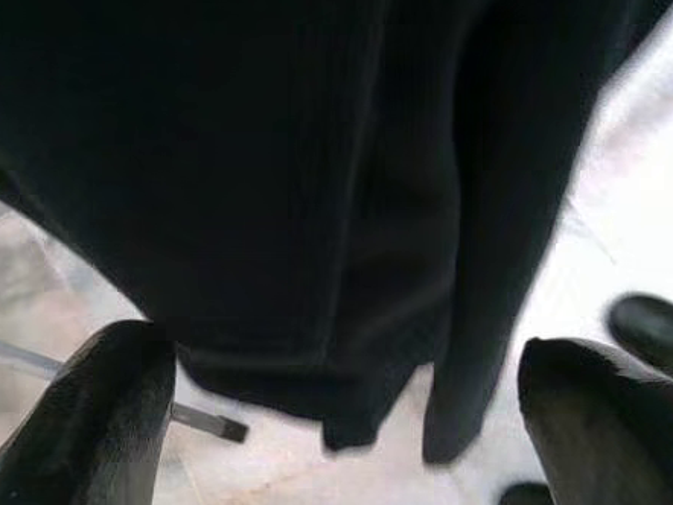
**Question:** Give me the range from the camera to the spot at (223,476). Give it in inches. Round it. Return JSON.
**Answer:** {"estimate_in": 27}

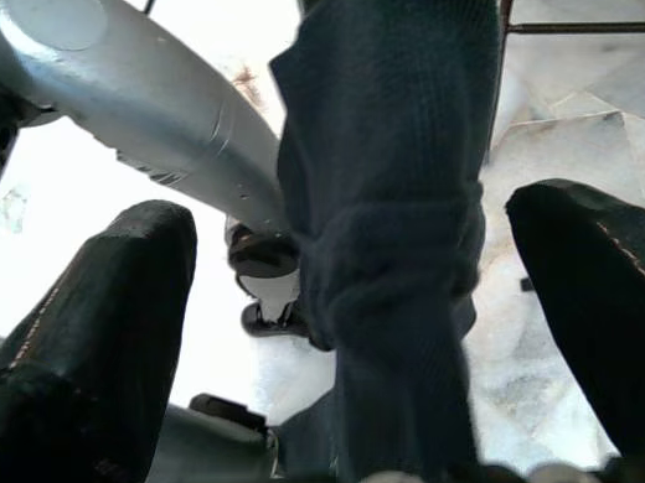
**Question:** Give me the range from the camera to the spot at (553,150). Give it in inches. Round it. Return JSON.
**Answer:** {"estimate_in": 35}

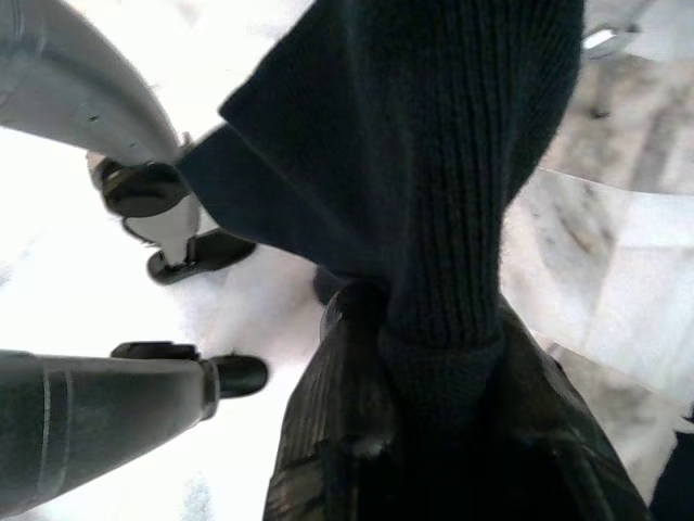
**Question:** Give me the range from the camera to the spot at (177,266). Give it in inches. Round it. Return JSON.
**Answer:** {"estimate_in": 28}

